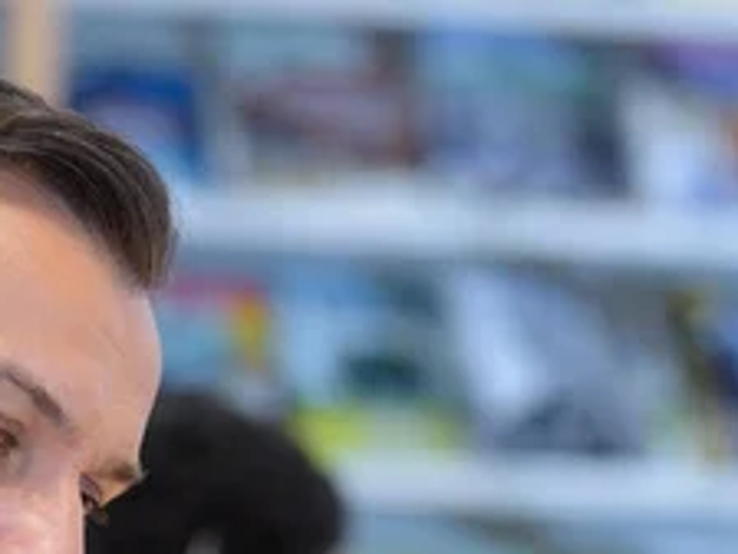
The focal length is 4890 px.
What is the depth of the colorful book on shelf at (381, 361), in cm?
720.4
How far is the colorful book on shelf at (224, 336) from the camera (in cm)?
709.6
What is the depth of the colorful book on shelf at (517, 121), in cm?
715.0
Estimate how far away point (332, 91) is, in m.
7.10
